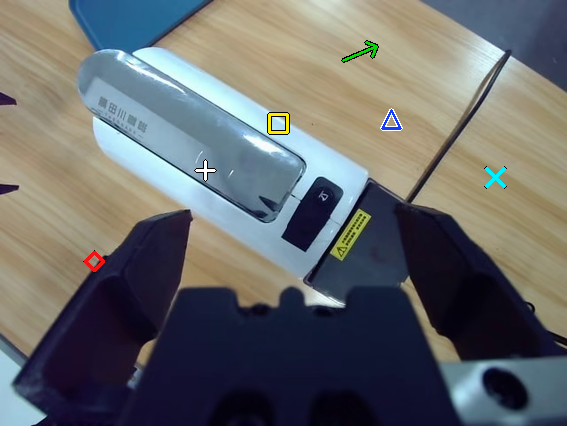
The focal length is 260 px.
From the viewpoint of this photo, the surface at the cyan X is 37.6 cm away.
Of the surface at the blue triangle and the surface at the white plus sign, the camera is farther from the surface at the blue triangle.
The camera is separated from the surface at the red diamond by 40.6 cm.
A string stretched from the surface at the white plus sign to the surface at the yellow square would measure 6.1 cm.
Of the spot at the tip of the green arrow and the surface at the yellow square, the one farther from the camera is the spot at the tip of the green arrow.
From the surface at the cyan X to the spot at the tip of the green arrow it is 25.8 cm.
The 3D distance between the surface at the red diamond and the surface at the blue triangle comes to 50.1 cm.
